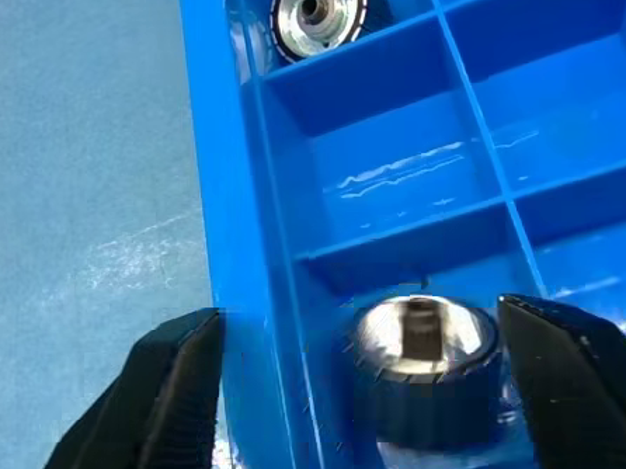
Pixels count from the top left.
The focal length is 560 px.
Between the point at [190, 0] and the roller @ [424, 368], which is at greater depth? the point at [190, 0]
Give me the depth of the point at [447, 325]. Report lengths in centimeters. roughly 10.9 centimeters
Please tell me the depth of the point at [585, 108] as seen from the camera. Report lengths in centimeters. roughly 15.2 centimeters
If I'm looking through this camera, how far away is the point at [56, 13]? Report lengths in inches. roughly 10.6 inches
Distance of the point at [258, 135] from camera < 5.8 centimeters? no
